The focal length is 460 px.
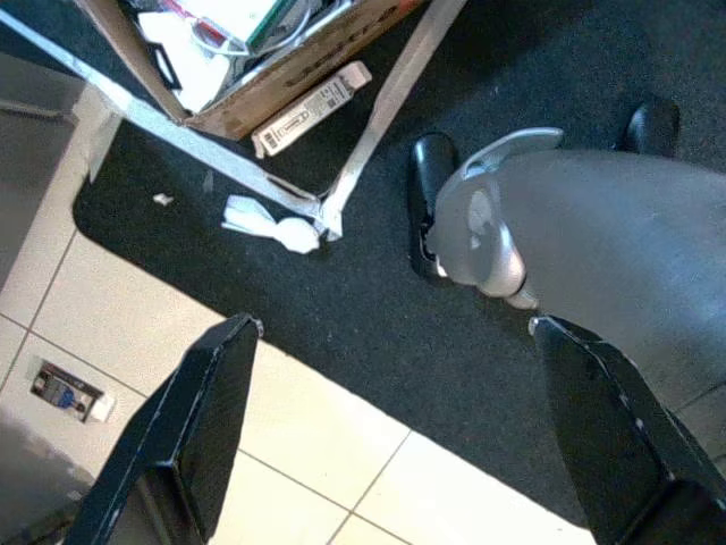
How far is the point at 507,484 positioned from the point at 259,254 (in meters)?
0.528

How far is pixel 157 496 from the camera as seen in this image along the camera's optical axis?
0.065 meters

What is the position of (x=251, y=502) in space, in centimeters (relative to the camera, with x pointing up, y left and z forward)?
(-38.1, 20.1, 75.4)

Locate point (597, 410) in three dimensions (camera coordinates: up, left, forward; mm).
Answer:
(-25, -40, 82)

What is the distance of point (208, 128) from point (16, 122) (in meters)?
0.237

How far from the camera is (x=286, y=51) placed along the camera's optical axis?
16.90 inches

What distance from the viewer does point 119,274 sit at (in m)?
0.674

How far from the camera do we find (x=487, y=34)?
587 millimetres

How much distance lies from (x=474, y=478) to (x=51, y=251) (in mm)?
735

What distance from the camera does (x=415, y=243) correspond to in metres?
0.634

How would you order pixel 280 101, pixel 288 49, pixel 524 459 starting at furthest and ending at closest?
pixel 524 459, pixel 280 101, pixel 288 49

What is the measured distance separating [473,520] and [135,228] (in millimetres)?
696

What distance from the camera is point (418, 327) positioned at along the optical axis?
2.205ft

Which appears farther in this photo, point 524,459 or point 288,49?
point 524,459

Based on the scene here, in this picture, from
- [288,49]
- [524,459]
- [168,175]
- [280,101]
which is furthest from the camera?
[524,459]

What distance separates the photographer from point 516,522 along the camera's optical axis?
2.450 feet

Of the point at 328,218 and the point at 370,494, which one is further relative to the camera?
the point at 370,494

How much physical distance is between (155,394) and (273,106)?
1.783 feet

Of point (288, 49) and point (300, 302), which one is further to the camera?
point (300, 302)

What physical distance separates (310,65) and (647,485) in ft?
1.690

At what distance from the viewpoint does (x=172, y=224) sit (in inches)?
25.51

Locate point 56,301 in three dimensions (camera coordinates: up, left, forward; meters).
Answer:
(-0.044, 0.481, 0.689)

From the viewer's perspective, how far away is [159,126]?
0.618 meters
